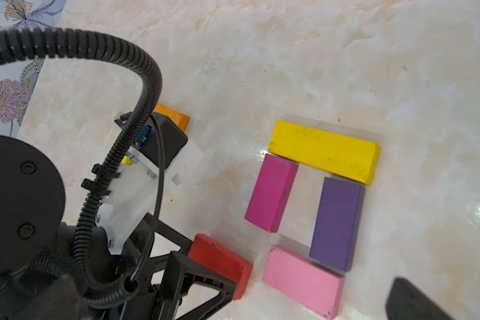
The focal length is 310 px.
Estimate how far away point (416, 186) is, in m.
0.229
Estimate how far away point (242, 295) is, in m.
0.278
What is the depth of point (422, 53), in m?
0.252
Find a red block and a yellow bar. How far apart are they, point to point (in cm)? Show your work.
Red block: at (208, 253), depth ≈ 29.3 cm
Yellow bar: at (343, 155), depth ≈ 25.0 cm
Offset in the image plane ≈ 14.5 cm
Depth offset = 29.3 − 25.0 = 4.3 cm
Straight-line distance = √(offset in the image plane² + depth offset²) = √(14.5² + 4.3²) = 15.1 cm
